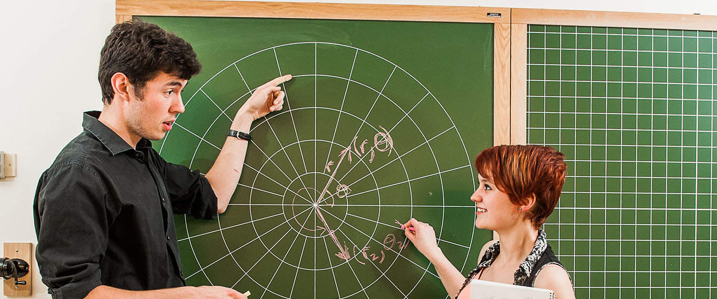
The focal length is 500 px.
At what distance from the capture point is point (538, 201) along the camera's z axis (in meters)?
1.30

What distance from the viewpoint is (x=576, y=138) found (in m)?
1.70

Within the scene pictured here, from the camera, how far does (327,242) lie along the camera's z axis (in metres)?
1.66

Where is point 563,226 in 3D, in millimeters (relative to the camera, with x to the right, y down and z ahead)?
(702, 265, 1691)

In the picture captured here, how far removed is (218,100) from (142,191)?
44 centimetres

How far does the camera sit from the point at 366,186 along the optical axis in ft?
5.48

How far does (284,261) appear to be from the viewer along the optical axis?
64.9 inches

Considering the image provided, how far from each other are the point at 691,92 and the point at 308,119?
1338mm

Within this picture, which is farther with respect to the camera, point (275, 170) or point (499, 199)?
point (275, 170)

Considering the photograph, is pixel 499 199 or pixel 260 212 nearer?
pixel 499 199

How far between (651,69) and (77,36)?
1.96 meters

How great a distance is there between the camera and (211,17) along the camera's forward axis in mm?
1639

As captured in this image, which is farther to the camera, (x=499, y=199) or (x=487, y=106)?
(x=487, y=106)

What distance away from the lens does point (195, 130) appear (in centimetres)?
165

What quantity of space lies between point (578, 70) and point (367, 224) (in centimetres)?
90

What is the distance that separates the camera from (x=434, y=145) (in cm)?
169

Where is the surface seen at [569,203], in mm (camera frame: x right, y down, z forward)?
(725, 187, 1695)

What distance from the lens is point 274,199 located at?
5.43 ft

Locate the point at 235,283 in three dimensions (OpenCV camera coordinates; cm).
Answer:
(-40, 44, 163)

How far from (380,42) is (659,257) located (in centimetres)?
122

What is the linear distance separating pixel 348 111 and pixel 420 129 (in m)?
0.25
